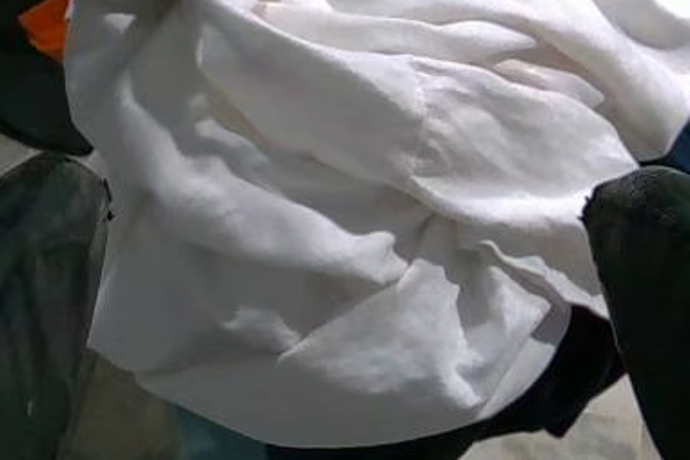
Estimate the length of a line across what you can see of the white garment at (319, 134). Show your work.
Actual size ≈ 22.0 cm
Edge pixels: (74, 110), (636, 165)
Size in the image = √((636 − 74)² + (165 − 110)²) = 565 px
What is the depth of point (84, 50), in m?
0.285
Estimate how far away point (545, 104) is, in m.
0.268
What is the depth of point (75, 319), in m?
0.087
